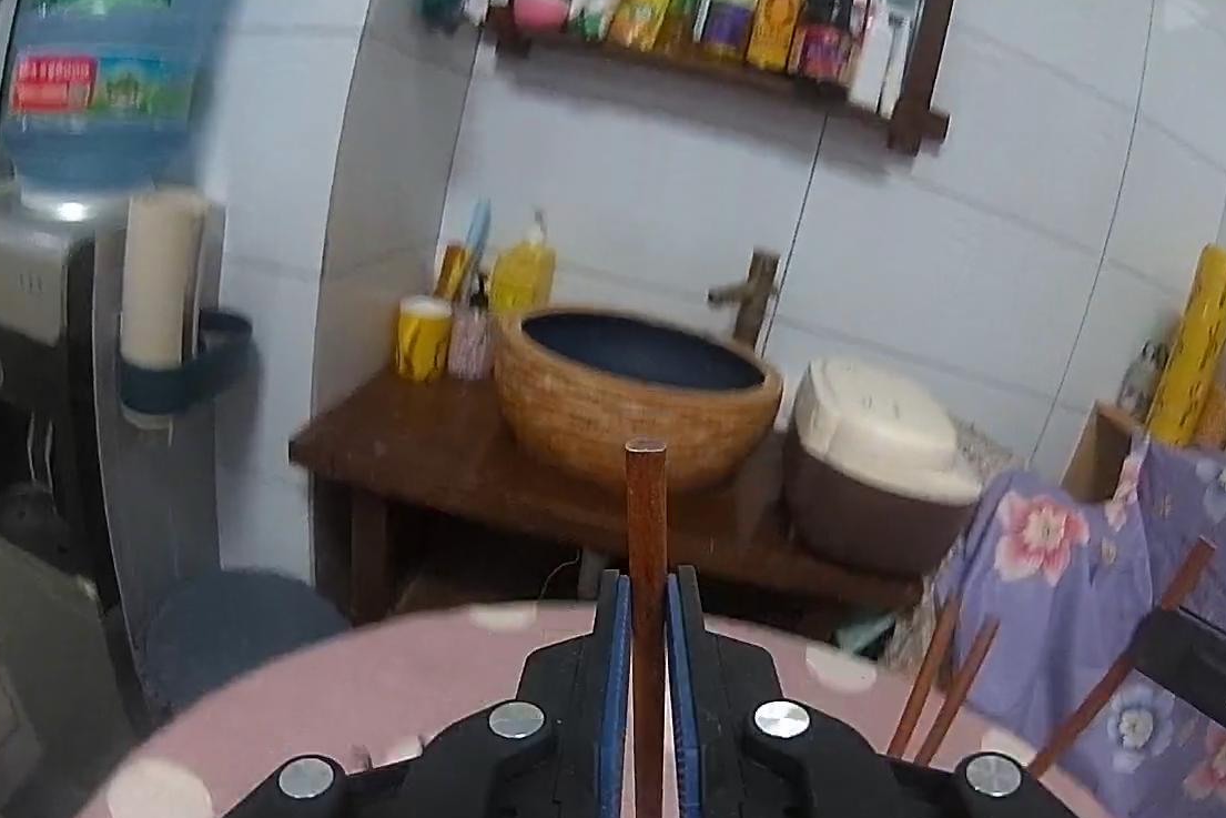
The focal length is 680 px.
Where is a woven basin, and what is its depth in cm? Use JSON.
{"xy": [588, 379], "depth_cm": 74.6}
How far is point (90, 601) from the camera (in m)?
0.587
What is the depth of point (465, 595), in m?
0.923
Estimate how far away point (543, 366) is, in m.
0.767
